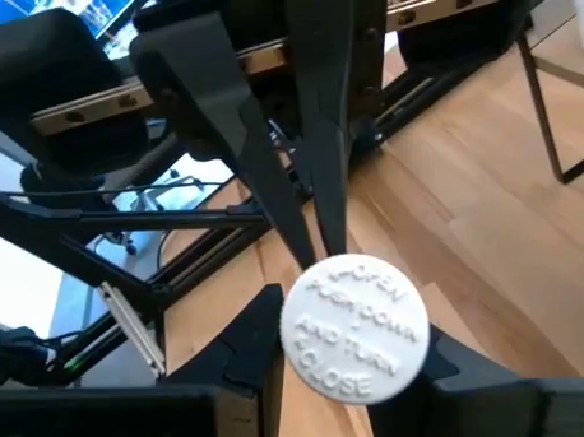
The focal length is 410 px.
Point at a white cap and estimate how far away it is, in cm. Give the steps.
Pixel: (353, 314)
Edges: (355, 254), (355, 403)
Size in pixels = 403 − 254 = 149 px
Physical size ≈ 2.3 cm
Distance = focal length × physical size ÷ size in pixels = 410 × 2.3 ÷ 149 = 6.3 cm
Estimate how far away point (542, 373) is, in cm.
30.4
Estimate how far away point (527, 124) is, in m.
0.434
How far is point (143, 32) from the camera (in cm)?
13.7
